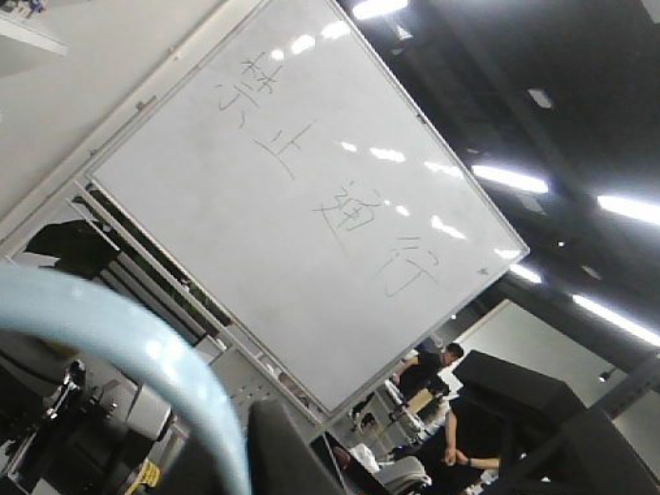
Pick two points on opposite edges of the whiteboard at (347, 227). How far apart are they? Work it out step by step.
Real span ~ 115.2 cm
Edge pixels: (195, 73), (441, 323)
Apparent span = sqrt((441 - 195)**2 + (323 - 73)**2) = 351 px
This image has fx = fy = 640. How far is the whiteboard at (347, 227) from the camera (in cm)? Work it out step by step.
Depth = focal length * real span / apparent span = 640 * 115.2 / 351 = 210.1 cm
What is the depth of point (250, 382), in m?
2.21
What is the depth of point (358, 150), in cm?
199.2
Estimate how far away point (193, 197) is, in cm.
200.0
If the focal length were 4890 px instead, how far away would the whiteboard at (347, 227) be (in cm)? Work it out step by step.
Depth = focal length * real span / apparent span = 4890 * 115.2 / 351 = 1604.9 cm
